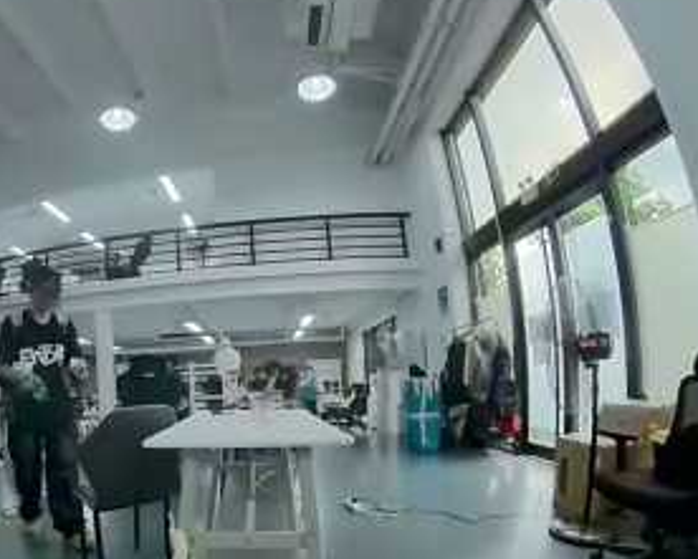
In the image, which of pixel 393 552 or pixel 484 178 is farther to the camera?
pixel 484 178

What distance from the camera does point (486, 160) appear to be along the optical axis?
4.871 meters

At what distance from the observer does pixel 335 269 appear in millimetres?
5997

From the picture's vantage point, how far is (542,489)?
8.920 feet

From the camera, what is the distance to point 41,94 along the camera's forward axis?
4637mm

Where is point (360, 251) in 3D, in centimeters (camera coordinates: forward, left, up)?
(638.7, -17.9, 43.3)

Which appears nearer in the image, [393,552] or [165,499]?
[165,499]

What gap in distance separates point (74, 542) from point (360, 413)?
19.053 feet

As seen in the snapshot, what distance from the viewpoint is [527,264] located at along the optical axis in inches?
170.15

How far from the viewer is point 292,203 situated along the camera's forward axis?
640.3 centimetres

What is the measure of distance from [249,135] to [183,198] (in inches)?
61.40

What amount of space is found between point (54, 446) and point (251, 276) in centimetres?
436.1

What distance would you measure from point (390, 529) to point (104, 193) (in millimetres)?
6645

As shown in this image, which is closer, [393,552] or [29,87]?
[393,552]

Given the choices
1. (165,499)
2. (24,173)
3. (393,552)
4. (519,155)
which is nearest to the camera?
(165,499)

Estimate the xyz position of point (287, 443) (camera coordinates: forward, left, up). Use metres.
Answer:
(0.934, 0.143, -0.423)

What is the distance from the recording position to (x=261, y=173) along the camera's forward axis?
21.082 feet

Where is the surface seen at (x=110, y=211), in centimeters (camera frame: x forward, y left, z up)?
(612.6, 410.8, 147.2)

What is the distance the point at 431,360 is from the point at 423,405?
4.604 ft

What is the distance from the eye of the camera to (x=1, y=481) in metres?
2.172

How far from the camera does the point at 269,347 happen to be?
734.1 centimetres

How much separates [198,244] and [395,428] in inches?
167.49

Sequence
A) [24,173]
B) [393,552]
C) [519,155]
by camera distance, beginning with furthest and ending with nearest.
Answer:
[24,173] > [519,155] > [393,552]
